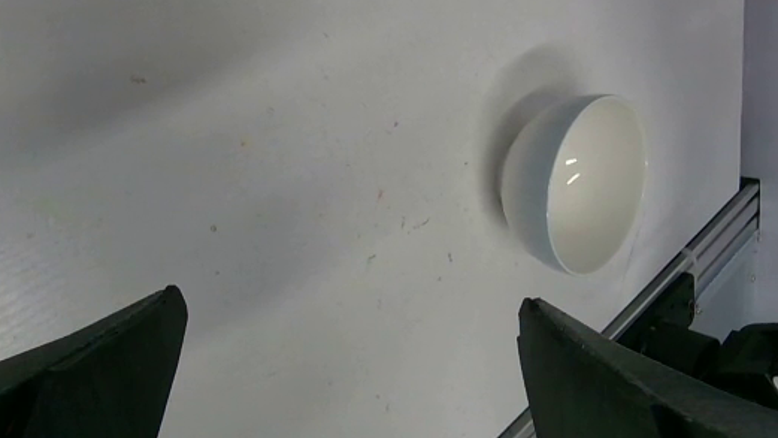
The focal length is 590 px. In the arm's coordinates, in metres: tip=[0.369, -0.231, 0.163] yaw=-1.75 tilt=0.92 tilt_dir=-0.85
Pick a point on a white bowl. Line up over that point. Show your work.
White bowl: pixel (575, 166)
Going straight down, the gripper lands at: (151, 222)
Offset right in the picture ≈ 0.294 m
Offset up in the picture ≈ 0.015 m
Picture right, in the arm's axes = (cos(yaw), sin(yaw)) = (cos(-1.75), sin(-1.75)) = (-0.178, -0.984)
Picture up, in the arm's axes = (-sin(yaw), cos(yaw)) = (0.984, -0.178)
Move = offset right × picture right + offset up × picture up = 0.294 × (-0.178, -0.984) + 0.015 × (0.984, -0.178) = (-0.038, -0.292) m
Target = tip + move = (0.369, -0.231) + (-0.038, -0.292) = (0.331, -0.523) m
Distance to move = √((-0.038)² + (-0.292)²) = 0.294 m
Lined up before moving (within 0.02 m)? 0.294 ≥ 0.02, so no
